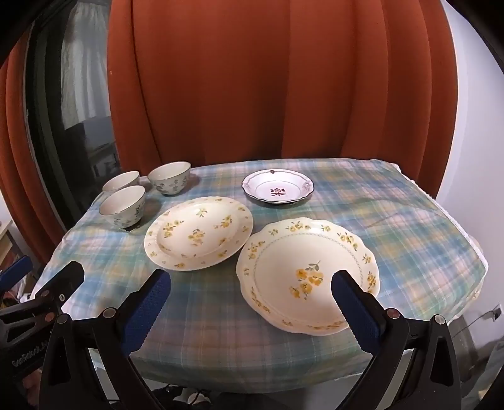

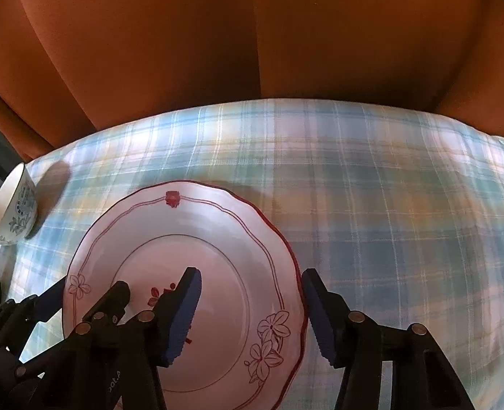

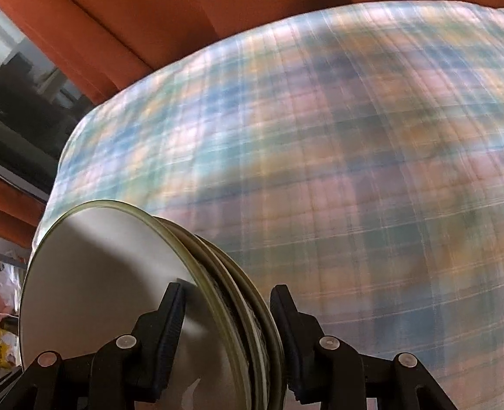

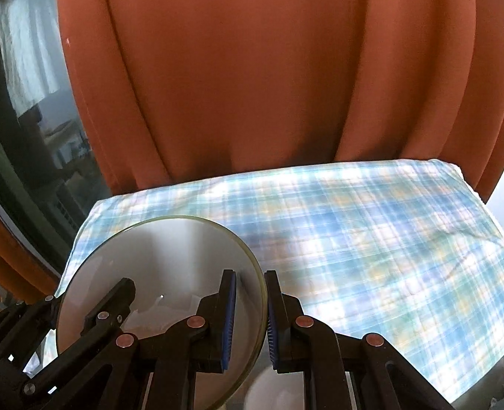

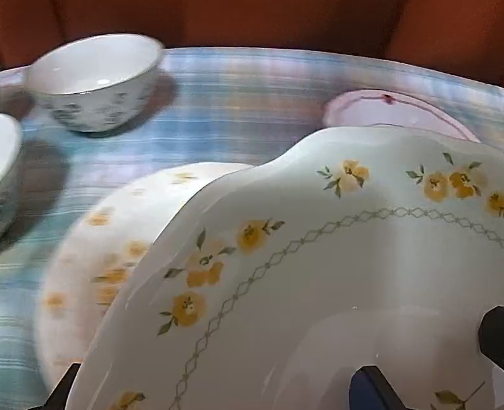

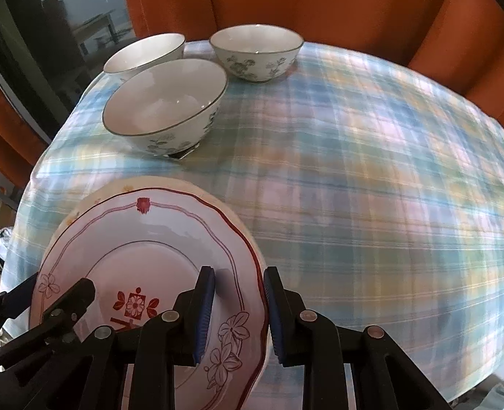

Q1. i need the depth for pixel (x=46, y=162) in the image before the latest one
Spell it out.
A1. thirty-one centimetres

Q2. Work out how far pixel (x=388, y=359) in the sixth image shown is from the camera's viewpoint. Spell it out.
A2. five centimetres

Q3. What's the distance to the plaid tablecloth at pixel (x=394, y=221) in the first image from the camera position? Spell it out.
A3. thirty-seven centimetres

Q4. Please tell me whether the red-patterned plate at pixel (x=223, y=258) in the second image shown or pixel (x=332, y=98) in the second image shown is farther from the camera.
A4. pixel (x=332, y=98) in the second image shown

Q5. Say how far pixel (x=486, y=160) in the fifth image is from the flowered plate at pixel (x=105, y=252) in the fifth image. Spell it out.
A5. twenty centimetres

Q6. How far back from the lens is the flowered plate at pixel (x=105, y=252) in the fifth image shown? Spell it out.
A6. twenty-two centimetres

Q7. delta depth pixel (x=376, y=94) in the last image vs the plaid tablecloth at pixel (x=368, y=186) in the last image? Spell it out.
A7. eight centimetres

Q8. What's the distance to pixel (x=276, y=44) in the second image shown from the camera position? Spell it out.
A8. sixteen centimetres

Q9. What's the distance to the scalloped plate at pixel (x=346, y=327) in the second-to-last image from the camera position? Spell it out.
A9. twelve centimetres

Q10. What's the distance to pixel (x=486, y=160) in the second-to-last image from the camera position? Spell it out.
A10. thirteen centimetres

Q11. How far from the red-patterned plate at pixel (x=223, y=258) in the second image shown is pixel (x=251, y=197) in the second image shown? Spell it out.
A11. six centimetres

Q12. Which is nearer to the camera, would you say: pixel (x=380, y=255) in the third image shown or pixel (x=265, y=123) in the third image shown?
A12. pixel (x=380, y=255) in the third image shown

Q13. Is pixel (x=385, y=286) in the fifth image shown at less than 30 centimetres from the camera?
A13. yep

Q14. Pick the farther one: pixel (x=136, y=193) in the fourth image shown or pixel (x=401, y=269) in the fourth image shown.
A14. pixel (x=136, y=193) in the fourth image shown

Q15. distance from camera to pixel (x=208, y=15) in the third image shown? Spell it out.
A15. forty centimetres

